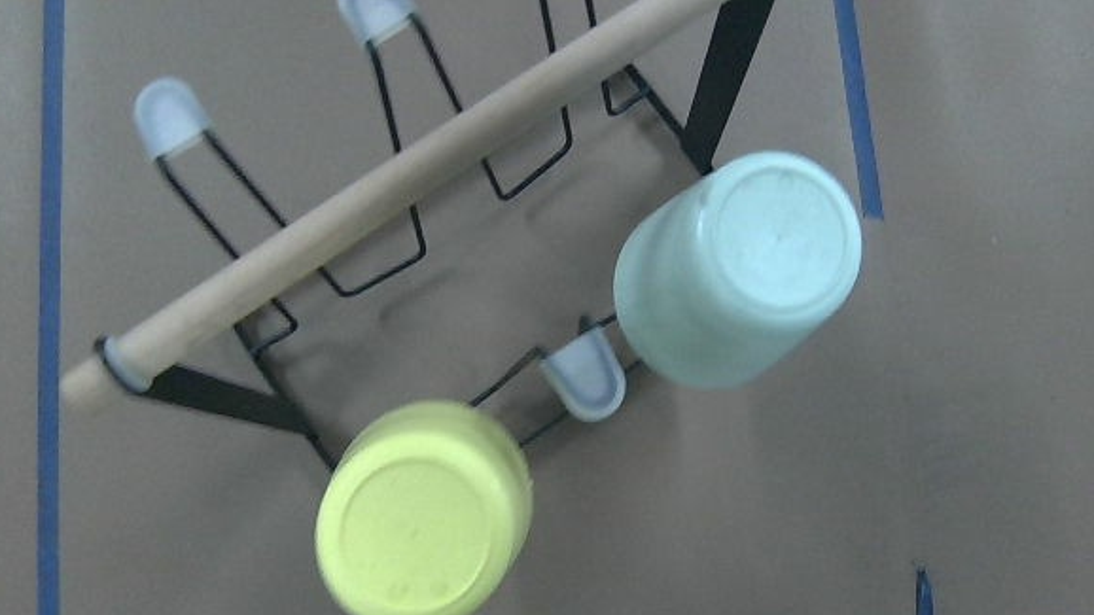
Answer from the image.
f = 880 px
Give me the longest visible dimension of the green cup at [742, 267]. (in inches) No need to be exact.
Around 4 inches long.
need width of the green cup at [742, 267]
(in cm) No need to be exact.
Around 6 centimetres across.
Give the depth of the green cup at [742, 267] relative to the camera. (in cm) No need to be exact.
Estimated at 28 centimetres.
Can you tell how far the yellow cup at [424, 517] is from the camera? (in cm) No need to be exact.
26 centimetres or so.
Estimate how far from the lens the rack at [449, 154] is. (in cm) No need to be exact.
Roughly 26 centimetres from the viewpoint.
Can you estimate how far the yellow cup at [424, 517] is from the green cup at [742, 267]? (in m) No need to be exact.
Approximately 0.13 metres.
